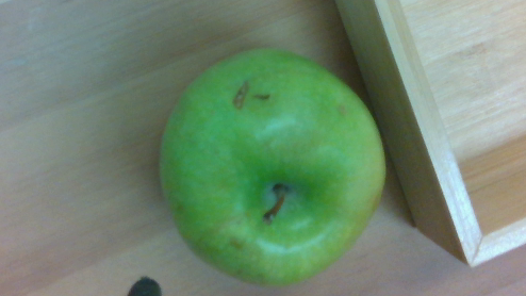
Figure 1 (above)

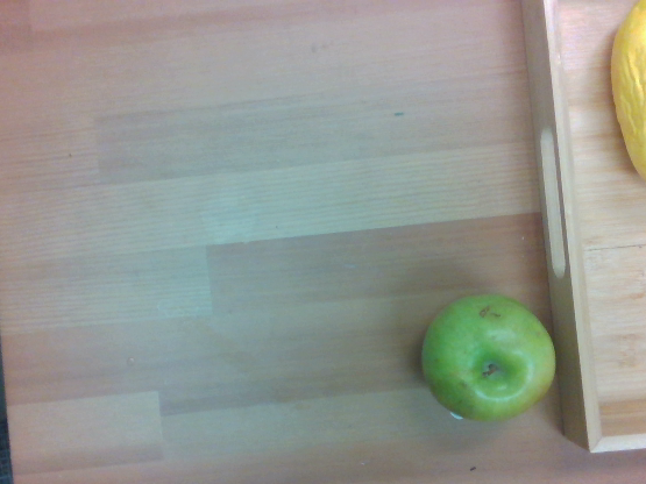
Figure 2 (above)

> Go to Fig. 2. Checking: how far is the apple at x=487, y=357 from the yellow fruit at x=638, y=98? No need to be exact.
18 cm
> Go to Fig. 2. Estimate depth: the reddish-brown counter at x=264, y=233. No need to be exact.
44 cm
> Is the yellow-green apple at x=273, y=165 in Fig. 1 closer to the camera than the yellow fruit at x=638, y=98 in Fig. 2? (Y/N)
Y
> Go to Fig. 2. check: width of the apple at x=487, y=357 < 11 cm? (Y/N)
Y
